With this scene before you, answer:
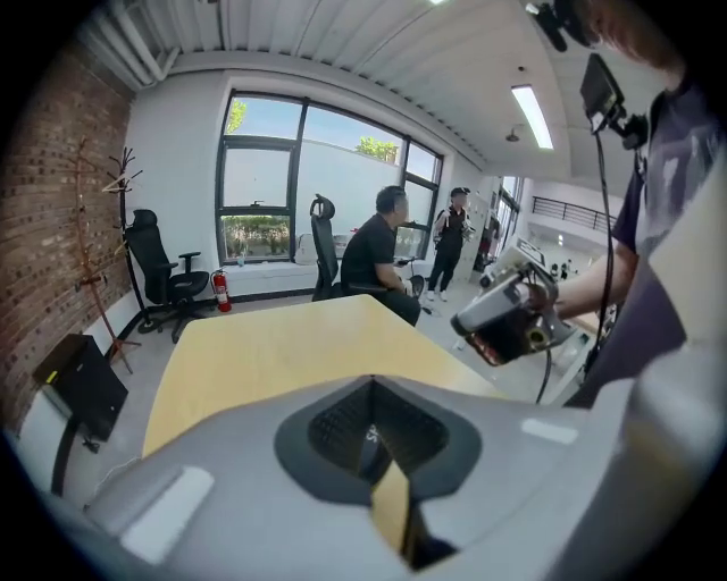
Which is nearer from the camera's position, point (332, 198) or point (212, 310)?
point (212, 310)

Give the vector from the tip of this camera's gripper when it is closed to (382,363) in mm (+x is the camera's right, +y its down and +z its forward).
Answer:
(23, 96, 219)

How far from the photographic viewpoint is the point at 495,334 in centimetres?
14.3

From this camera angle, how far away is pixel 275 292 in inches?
74.59

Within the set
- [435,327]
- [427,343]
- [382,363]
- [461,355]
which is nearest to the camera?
[382,363]

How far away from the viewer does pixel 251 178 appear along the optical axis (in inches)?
59.79

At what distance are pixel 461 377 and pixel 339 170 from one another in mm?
2435

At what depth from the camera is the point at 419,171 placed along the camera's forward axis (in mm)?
2488

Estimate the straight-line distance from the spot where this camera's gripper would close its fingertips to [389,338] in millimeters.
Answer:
305

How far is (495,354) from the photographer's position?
0.491 feet

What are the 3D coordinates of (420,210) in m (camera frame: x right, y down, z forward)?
(0.947, -1.398, 2.769)

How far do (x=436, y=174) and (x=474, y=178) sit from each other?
0.899 metres

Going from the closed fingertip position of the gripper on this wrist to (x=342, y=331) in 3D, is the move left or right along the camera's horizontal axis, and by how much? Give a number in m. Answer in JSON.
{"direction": "left", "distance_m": 0.068}

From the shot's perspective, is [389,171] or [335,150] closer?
[335,150]

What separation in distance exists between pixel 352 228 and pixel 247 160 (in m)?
1.576

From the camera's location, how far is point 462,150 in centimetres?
227.9

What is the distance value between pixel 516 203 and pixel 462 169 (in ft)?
10.827

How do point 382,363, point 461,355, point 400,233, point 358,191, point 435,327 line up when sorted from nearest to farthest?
point 382,363 → point 461,355 → point 435,327 → point 358,191 → point 400,233

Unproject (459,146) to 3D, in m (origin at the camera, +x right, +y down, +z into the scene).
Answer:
(1.598, -2.476, 2.219)

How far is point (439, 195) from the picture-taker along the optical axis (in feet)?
8.968

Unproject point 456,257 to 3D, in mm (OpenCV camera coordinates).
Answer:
(1245, -461, 2208)

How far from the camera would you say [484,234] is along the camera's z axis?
3084 mm

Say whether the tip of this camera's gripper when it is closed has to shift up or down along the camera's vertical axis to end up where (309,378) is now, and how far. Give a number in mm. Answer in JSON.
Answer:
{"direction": "down", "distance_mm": 104}

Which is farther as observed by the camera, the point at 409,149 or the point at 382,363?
the point at 409,149

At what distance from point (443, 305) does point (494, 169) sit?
3.121 m

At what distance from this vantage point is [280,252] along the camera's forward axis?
6.676 ft

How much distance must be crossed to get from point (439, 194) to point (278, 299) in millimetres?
3108
